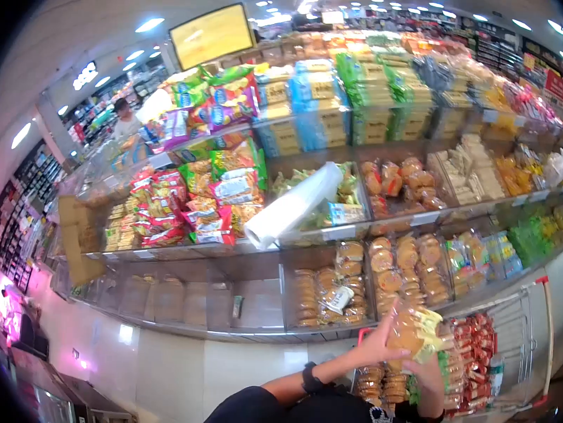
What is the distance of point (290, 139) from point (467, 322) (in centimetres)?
99.2

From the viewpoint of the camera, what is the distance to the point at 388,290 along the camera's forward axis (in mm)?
624

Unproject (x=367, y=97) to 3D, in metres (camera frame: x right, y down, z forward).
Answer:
(0.246, -0.334, 0.534)

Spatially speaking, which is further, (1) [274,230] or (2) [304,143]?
(2) [304,143]

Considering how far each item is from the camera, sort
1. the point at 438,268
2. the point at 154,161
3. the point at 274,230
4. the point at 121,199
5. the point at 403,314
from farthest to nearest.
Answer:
the point at 121,199 → the point at 154,161 → the point at 438,268 → the point at 274,230 → the point at 403,314

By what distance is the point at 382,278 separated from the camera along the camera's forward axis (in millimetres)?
651

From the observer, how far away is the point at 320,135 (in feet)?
2.197

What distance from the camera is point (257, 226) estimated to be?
1.796ft

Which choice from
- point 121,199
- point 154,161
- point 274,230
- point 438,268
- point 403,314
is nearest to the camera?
point 403,314

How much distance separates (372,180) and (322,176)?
0.228 metres

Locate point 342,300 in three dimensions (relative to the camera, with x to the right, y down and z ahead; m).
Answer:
(0.213, 0.315, 0.702)

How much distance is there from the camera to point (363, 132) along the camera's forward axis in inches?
25.26

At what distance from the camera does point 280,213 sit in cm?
56.2

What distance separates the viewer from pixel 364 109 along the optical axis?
0.560m

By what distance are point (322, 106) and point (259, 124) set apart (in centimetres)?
19.6

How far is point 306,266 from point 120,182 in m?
0.993

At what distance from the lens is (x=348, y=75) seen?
56.5 centimetres

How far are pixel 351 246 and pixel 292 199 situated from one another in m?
0.290

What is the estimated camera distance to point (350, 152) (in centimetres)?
74.2

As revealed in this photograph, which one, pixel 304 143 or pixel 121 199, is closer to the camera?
pixel 304 143

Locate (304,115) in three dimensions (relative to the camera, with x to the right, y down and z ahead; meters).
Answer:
(0.066, -0.285, 0.595)

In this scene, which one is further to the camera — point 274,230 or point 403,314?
point 274,230

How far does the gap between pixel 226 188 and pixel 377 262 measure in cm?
55.7
